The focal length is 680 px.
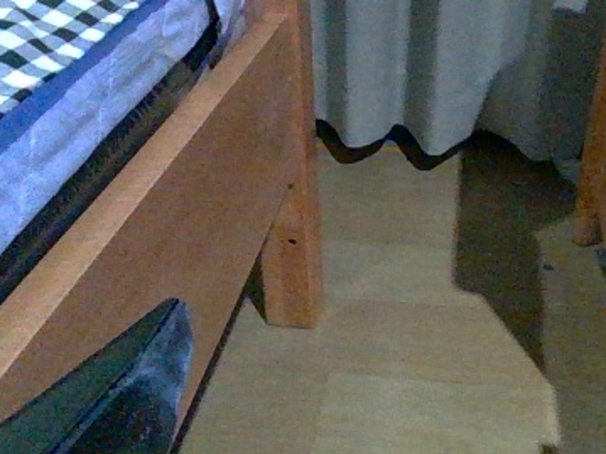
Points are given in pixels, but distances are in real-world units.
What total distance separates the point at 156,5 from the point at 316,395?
1.515 ft

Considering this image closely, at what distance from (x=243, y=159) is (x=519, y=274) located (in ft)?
1.63

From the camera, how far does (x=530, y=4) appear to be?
0.94 meters

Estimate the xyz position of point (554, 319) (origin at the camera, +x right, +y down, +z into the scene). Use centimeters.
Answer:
(30.6, 11.4, 79.5)

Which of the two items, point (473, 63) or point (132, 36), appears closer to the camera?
point (132, 36)

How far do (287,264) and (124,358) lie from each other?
2.191 ft

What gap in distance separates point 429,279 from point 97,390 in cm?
81.6

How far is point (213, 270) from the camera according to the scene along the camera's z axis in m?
0.47

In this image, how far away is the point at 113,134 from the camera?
385 millimetres

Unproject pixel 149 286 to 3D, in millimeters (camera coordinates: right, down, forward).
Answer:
(-80, 31, 375)

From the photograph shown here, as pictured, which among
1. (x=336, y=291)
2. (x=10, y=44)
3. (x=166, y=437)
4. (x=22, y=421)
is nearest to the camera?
(x=22, y=421)

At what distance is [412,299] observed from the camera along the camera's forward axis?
0.85m

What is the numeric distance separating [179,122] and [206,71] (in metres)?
0.09

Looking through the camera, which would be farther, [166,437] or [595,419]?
[595,419]

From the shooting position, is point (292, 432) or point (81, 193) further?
point (292, 432)

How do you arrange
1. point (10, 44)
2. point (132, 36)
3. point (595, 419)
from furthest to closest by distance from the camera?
point (595, 419) > point (132, 36) > point (10, 44)

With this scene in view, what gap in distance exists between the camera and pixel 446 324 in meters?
0.81

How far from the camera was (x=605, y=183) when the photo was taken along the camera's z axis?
0.73 meters

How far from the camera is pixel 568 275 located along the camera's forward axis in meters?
0.86

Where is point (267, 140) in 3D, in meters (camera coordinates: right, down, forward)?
(-0.028, -0.073, 0.572)

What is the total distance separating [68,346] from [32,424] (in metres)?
0.24

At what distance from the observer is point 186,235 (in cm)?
41.9

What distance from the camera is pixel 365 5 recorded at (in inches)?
37.23
